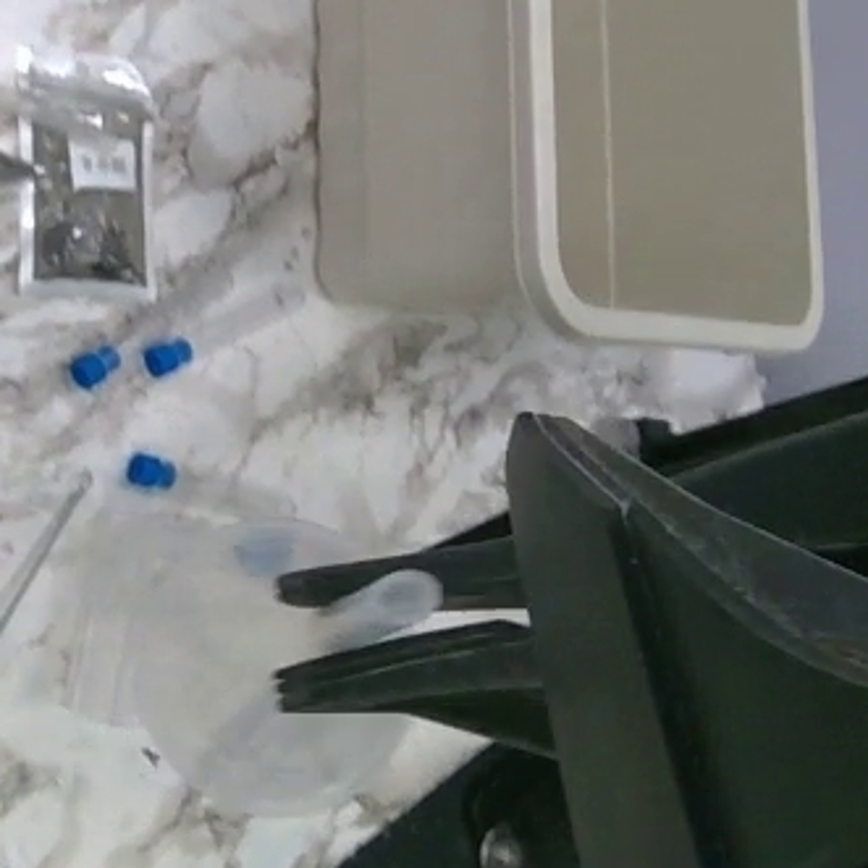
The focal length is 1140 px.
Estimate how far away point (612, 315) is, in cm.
41.5
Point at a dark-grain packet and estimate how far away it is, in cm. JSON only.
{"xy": [87, 179], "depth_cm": 44.0}
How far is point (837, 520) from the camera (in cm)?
18.2
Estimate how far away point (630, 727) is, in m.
0.10
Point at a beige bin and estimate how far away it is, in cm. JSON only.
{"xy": [428, 48], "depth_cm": 45.5}
